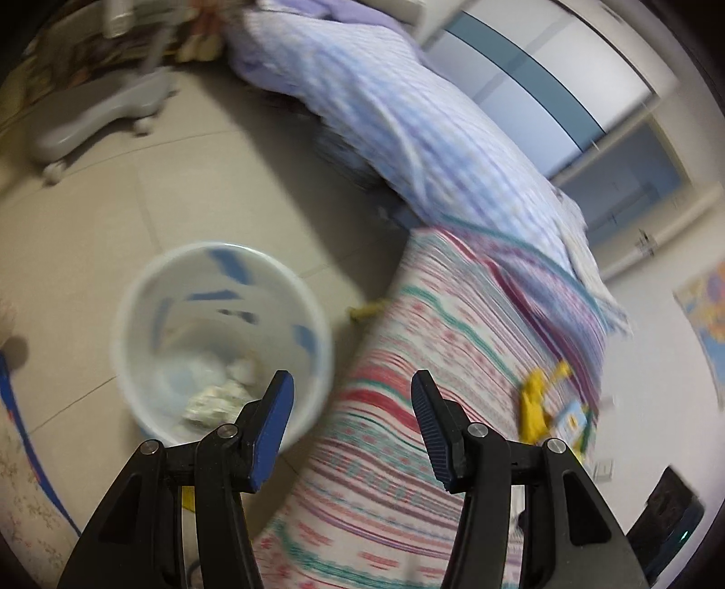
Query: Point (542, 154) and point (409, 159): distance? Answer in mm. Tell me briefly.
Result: roughly 2123 mm
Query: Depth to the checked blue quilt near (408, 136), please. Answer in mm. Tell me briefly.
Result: Estimated at 530 mm.
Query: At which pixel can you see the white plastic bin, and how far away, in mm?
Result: (136, 295), 185 mm
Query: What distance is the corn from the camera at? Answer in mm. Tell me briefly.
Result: I don't see any corn in this image.
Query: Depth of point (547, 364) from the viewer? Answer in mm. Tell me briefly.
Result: Roughly 470 mm from the viewpoint.
